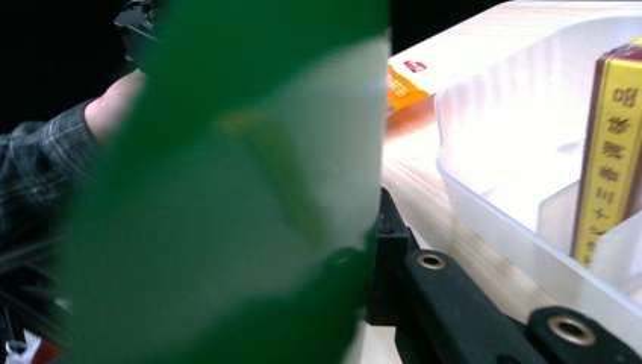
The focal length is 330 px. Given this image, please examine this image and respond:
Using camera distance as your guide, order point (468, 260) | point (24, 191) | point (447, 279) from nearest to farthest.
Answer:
point (447, 279)
point (468, 260)
point (24, 191)

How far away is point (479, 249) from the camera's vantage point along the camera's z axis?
8.56 inches

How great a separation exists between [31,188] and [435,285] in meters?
0.381

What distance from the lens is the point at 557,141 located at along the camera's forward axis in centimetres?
25.8

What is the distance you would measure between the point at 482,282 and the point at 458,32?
46.8 centimetres

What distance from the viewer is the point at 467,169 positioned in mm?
240

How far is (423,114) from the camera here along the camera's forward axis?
0.371m

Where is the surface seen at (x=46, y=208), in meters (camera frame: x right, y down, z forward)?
(-0.273, 0.026, 0.324)

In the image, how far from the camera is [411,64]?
425mm

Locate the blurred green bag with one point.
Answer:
[227, 188]

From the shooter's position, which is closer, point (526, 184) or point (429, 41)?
point (526, 184)

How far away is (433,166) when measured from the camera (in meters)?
0.297

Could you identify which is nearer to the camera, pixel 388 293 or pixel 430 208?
pixel 388 293

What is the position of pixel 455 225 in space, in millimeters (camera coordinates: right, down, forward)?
(98, 31, 239)

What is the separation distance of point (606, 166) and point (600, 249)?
34 mm

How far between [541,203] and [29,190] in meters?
0.408

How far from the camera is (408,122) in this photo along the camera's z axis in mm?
371

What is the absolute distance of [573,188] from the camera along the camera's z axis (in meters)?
0.153
